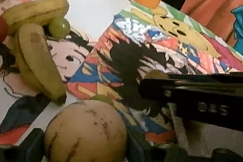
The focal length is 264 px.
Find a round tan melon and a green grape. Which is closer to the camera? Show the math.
Round tan melon: pixel (85, 142), depth ≈ 12.9 cm
Green grape: pixel (59, 27), depth ≈ 31.0 cm
Compare the depths: 12.9 < 31.0
Closer to the camera: round tan melon
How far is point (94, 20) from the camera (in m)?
0.406
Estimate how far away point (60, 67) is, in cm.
27.2
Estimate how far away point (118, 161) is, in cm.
13.6
